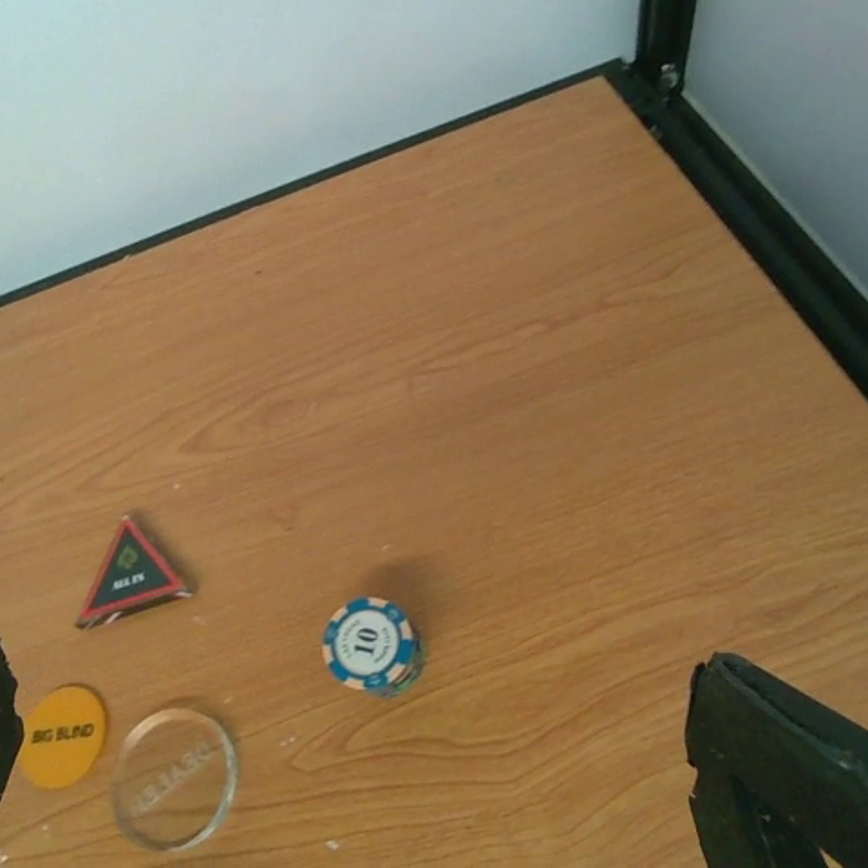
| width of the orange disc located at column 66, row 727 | 51 millimeters |
